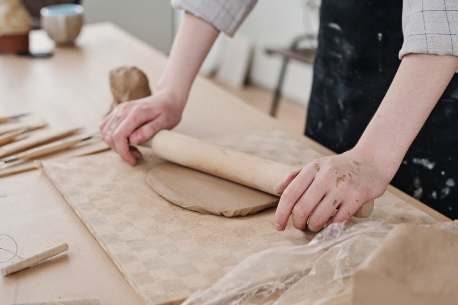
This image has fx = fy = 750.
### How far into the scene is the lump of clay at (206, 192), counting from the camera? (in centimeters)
About 101.6 centimeters.

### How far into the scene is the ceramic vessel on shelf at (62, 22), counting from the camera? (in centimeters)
About 169.7 centimeters.

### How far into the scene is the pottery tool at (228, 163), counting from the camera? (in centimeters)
About 102.9 centimeters.

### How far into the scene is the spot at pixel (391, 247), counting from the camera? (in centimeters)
About 77.7 centimeters.

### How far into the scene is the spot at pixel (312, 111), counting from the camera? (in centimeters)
About 132.3 centimeters.

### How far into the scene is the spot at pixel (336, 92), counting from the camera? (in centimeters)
About 124.2 centimeters.

